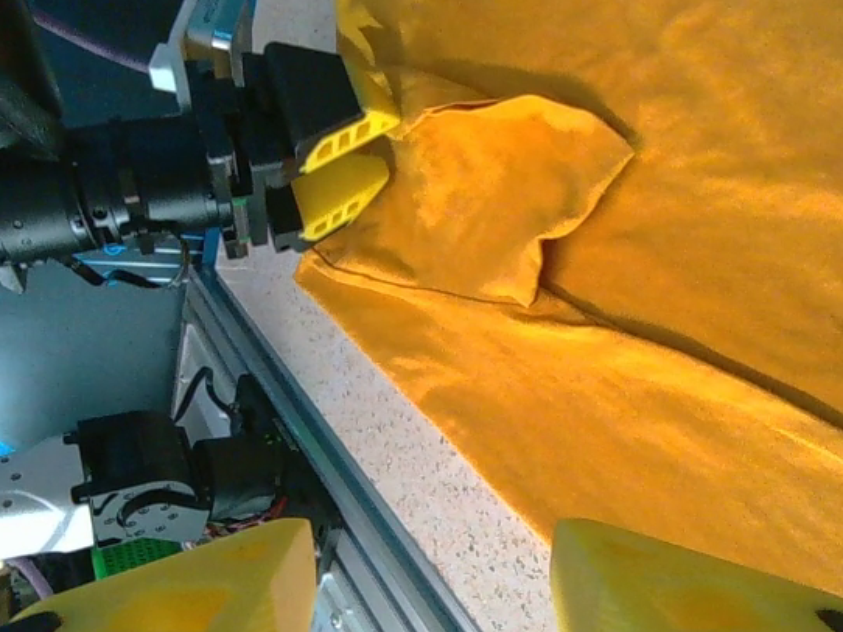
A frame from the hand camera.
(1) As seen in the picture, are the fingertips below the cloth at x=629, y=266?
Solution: Yes.
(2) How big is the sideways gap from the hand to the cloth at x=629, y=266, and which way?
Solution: Right 7.8 centimeters.
